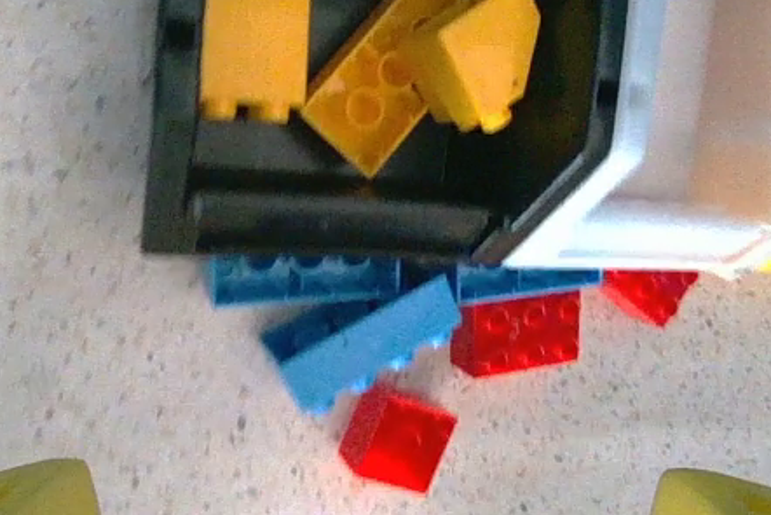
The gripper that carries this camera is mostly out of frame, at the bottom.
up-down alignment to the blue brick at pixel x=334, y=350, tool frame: down by 0.05 m
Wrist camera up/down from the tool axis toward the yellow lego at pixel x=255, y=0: up
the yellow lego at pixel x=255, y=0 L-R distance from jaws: left by 0.03 m
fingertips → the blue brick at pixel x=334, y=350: 0.13 m
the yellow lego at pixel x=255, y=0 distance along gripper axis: 0.13 m
